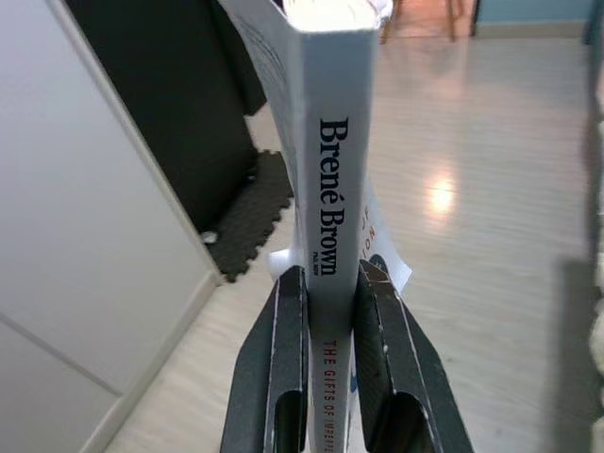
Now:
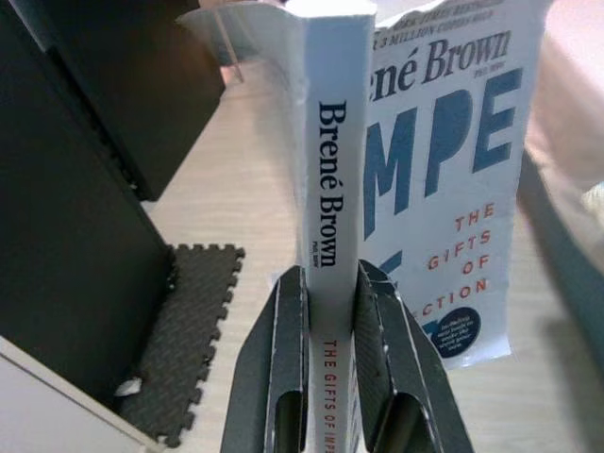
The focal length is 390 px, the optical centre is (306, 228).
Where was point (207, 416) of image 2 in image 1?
[258, 269]
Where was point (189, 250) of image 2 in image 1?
[270, 155]
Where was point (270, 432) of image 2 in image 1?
on the gripper
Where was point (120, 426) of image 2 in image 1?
[197, 253]
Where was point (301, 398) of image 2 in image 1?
on the gripper
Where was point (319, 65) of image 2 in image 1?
moved
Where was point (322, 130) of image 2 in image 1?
moved
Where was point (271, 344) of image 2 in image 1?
on the gripper
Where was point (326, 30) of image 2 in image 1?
moved
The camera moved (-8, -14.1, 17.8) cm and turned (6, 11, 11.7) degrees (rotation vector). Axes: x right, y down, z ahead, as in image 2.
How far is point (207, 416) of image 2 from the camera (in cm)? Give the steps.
Same point in image 1: (258, 269)
Lens distortion: small
Without the rotation = (258, 269) rotated by (-6, -11, -11.7) degrees = (192, 331)
Disparity in y = 331 - 416 = -85 px
Pixels from centre = 331 - 228 = 103 px
Depth = (focal length · move down - pixels from centre · move ahead) / disparity = (390 · (-14.1) - 103 · 17.8) / (-85) = (-5499 - 1833.4) / (-85) = -7332.4 / (-85) = 86.3 cm
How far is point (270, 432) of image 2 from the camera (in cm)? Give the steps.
Same point in image 1: it moves with the camera, so can't triangulate
Depth ≈ 6.0 cm
